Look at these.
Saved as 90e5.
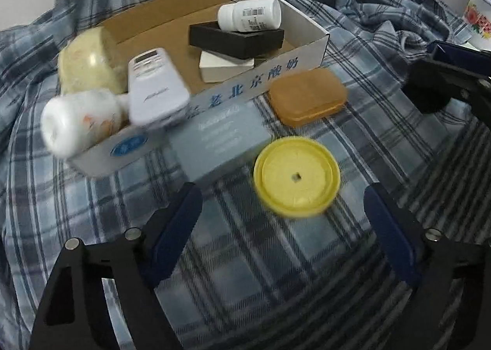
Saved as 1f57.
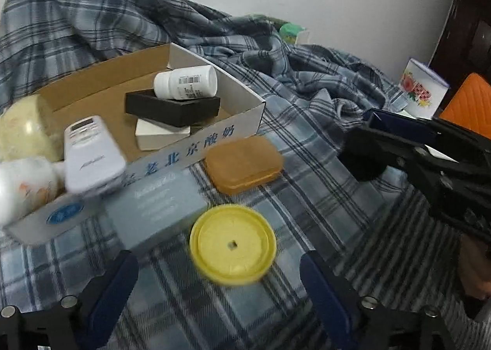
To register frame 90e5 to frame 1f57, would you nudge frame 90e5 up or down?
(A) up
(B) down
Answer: B
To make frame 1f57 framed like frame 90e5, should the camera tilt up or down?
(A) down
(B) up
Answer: A
